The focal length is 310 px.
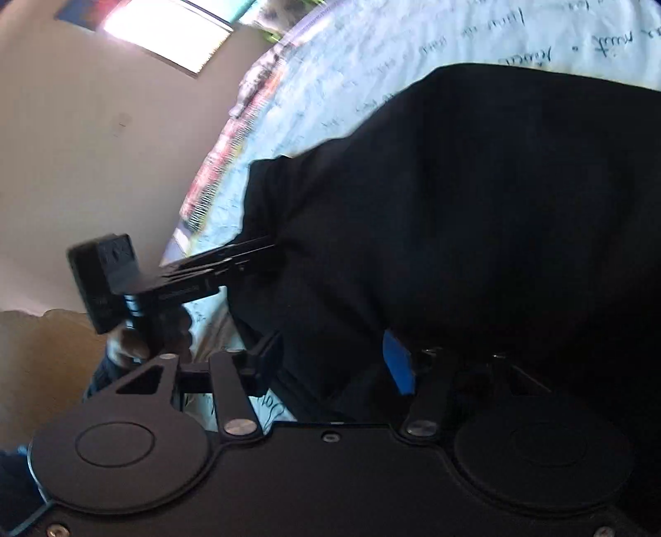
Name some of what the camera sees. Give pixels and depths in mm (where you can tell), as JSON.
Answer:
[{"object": "pants", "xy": [474, 227]}, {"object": "beige wall", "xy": [83, 144], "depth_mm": 1466}]

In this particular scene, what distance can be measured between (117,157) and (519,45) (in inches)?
89.81

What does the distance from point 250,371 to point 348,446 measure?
0.044 metres

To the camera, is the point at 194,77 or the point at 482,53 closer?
the point at 482,53

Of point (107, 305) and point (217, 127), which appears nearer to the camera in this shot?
point (107, 305)

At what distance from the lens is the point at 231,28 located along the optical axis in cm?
181.1

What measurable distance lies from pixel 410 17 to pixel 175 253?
1.266 m

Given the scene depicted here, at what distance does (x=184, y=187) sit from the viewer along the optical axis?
1960 millimetres

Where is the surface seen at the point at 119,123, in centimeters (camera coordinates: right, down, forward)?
(-148.5, -100.0, 158.0)

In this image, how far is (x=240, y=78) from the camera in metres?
1.969

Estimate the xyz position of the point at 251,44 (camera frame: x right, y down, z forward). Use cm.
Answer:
(-64.9, -178.3, 192.6)

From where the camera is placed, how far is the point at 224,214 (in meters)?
0.550

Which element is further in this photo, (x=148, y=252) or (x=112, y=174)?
(x=148, y=252)

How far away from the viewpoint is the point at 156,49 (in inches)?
62.02

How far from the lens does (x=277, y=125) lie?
515 millimetres

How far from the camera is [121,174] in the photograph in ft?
5.530

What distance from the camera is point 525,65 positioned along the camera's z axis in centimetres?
13.8

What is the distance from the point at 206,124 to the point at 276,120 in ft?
5.844
